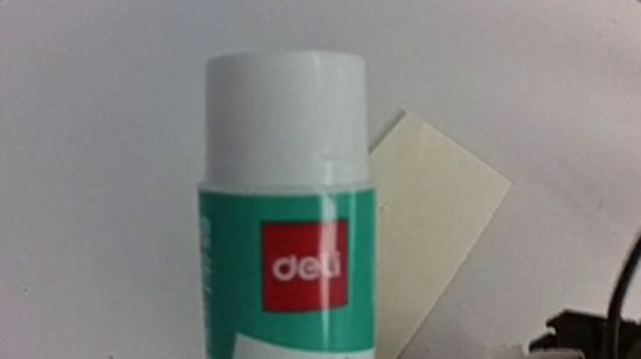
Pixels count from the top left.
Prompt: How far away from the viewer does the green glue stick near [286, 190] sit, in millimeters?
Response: 54 mm

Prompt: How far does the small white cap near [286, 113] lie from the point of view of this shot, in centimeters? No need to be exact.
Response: 6 cm

